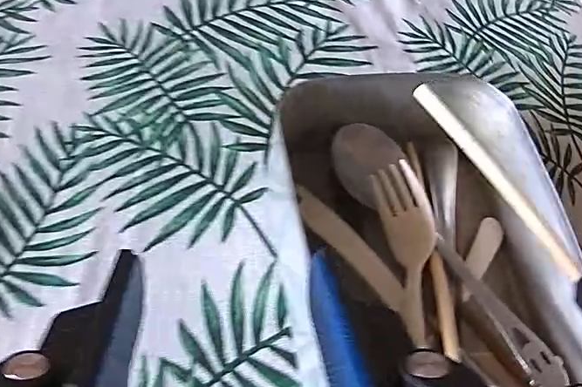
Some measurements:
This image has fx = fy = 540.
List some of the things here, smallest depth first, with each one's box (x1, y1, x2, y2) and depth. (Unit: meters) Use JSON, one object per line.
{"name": "wooden fork", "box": [371, 160, 436, 337], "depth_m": 0.230}
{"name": "metal spoon", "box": [423, 141, 459, 244], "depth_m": 0.274}

